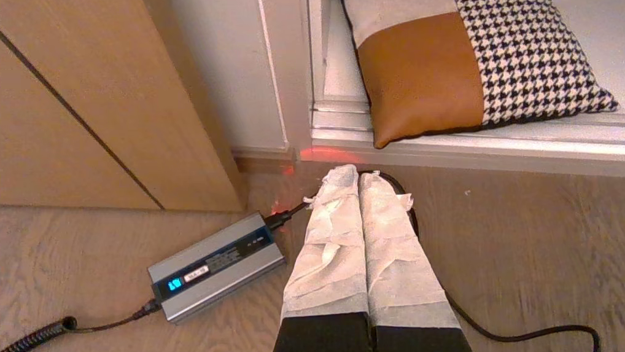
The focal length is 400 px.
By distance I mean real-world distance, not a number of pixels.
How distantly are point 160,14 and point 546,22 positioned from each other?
0.695 m

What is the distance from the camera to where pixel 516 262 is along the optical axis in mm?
735

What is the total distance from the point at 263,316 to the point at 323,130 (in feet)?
1.225

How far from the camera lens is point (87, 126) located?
21.27 inches

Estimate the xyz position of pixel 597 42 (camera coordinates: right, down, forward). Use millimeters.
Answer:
(619, -290, 870)

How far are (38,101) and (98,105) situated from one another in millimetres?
72

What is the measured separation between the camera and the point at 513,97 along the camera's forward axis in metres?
0.698

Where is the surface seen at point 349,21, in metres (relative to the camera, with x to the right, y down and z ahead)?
(0.077, -0.325, 0.858)

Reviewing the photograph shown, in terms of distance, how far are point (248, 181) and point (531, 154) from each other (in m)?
0.571

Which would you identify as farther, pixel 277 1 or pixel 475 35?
pixel 475 35

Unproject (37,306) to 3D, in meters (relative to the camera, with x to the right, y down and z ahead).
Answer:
(-0.512, 0.243, 0.728)

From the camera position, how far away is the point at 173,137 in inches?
21.79

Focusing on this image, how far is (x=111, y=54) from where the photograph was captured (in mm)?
420

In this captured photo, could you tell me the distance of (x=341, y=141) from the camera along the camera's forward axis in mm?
800

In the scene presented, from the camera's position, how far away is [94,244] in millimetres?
780

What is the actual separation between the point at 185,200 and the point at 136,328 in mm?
246

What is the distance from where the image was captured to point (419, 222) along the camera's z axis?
776 mm

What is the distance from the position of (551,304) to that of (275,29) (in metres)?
0.659

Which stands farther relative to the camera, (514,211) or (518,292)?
(514,211)

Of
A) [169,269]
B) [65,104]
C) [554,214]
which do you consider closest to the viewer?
[65,104]

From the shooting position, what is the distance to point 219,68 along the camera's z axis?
604 mm

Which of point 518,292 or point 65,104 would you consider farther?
point 518,292

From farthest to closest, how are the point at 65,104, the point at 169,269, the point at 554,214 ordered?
the point at 554,214
the point at 169,269
the point at 65,104
